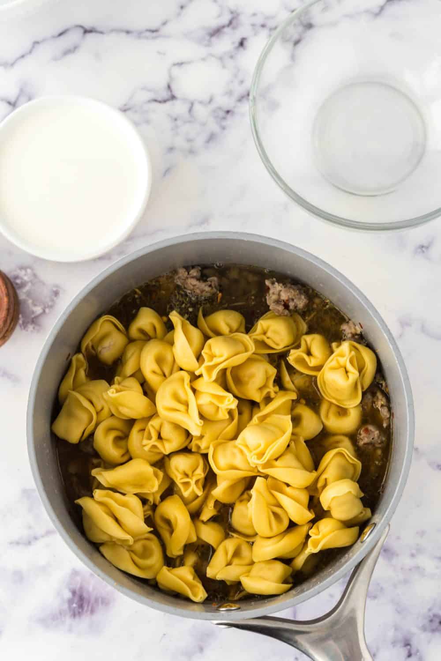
how wide would u say the crumbled sausage seen at [285, 297] is
Answer: 2.9 centimeters
How far apart are the pot rim seen at [264, 607] and the crumbled sausage seen at [285, 297] in real space, point to point?
Answer: 20.6 centimeters
Does the pot rim seen at [264, 607] surpass 10 centimeters in width? Yes or no?
Answer: yes
